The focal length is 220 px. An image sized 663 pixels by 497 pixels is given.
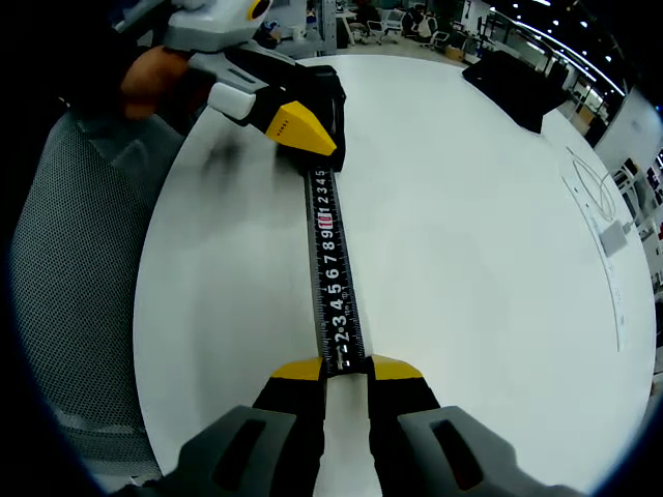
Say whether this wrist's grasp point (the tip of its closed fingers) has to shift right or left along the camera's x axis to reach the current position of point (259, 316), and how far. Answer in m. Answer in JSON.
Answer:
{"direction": "left", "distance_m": 0.059}

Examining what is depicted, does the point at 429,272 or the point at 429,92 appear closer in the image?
the point at 429,272

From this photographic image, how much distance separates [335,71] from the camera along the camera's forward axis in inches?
5.04

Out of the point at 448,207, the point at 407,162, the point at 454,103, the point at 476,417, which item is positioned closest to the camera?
the point at 476,417

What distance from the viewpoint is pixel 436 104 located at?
0.825 feet

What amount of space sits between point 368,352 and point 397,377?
48 mm

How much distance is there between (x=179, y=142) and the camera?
23.9cm

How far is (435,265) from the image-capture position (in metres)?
0.149

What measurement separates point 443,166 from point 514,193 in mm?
90

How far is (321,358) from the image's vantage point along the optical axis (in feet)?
0.334

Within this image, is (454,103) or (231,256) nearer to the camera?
(231,256)

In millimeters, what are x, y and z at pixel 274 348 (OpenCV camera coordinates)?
(-43, 61, 129)

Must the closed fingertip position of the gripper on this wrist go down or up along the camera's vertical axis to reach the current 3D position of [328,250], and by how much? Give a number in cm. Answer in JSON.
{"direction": "up", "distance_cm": 6.5}

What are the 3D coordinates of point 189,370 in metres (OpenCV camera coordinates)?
(-0.113, 0.087, 0.119)

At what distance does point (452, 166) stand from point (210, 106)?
22.3 centimetres

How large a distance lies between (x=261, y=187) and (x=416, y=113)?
0.219 m

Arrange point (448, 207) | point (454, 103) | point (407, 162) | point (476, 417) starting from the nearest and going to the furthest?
point (476, 417), point (448, 207), point (407, 162), point (454, 103)

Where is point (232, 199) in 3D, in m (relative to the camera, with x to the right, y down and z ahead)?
(-0.099, -0.051, 0.180)

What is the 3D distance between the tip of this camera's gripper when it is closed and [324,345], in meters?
0.022

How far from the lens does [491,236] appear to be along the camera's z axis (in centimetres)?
15.8

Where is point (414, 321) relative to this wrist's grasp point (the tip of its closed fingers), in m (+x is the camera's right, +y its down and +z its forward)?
(0.045, -0.018, 0.008)

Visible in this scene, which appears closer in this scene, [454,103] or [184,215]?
[184,215]

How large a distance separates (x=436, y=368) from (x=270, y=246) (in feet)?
0.474

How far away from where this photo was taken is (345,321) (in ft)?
0.393

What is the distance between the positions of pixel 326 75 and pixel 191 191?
0.177 meters

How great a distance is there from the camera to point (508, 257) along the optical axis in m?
0.150

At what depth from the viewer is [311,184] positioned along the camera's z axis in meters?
0.162
